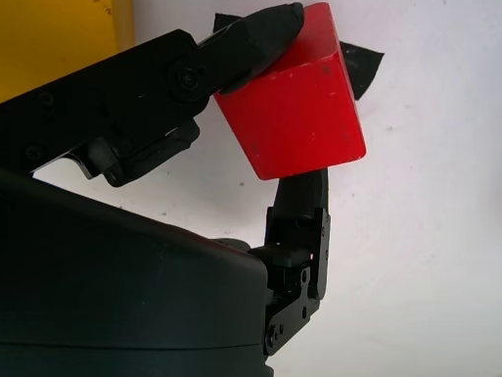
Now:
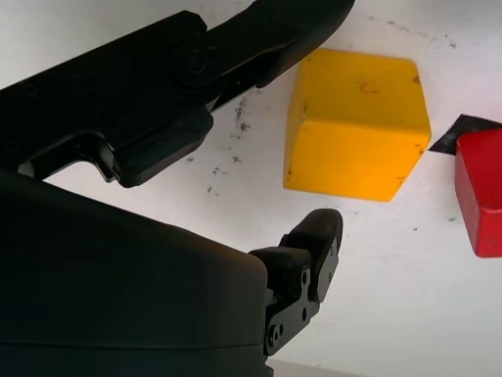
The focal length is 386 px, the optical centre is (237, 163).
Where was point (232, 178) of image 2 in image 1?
out of view
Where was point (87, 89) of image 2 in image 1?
on the gripper
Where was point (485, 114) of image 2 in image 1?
[241, 9]
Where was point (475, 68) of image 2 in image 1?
out of view
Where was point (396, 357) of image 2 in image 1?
[294, 351]
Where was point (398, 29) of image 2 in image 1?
out of view
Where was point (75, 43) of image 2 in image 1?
out of view
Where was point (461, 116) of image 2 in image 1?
[215, 14]
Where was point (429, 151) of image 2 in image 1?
hidden
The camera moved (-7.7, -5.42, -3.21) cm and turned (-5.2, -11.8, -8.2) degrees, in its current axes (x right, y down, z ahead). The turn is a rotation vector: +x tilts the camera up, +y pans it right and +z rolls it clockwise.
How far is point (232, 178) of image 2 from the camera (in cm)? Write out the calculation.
In image 1: out of view, so can't triangulate
Depth by eye ≈ 25.8 cm
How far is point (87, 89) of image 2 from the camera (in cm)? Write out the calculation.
In image 1: it moves with the camera, so can't triangulate
Depth by eye ≈ 7.8 cm
